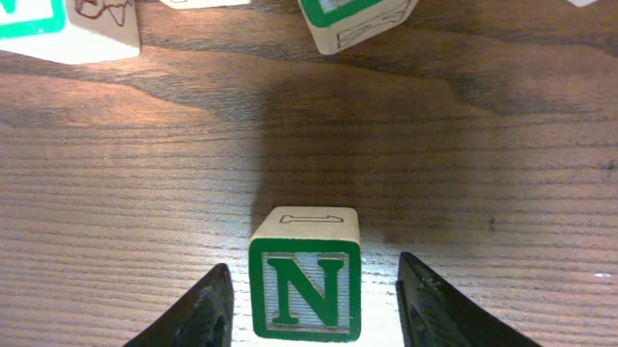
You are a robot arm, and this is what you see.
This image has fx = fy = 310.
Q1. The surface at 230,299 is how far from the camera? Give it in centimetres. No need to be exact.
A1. The surface at 230,299 sits about 9 centimetres away.

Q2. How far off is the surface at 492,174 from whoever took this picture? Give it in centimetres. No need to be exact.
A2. It's 10 centimetres away.

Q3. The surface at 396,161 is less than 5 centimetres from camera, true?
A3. no

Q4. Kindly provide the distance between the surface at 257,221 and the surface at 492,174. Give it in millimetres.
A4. Estimated: 81 millimetres.

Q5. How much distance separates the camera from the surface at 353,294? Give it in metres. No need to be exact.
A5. It's about 0.08 metres away.

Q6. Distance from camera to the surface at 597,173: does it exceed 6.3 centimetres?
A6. yes

